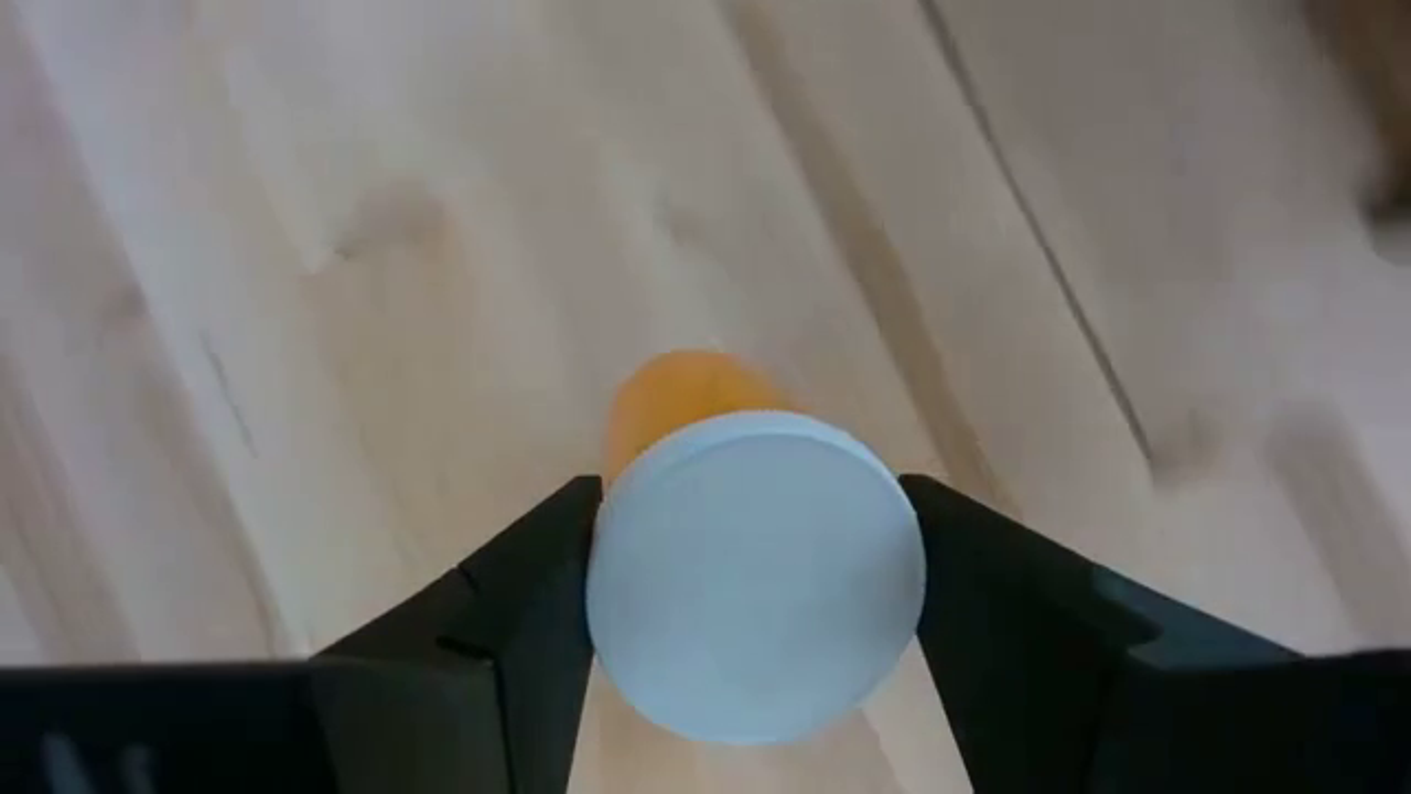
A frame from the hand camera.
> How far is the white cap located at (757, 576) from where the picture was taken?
around 3.4 in
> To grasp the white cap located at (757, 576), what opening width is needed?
around 1.6 in
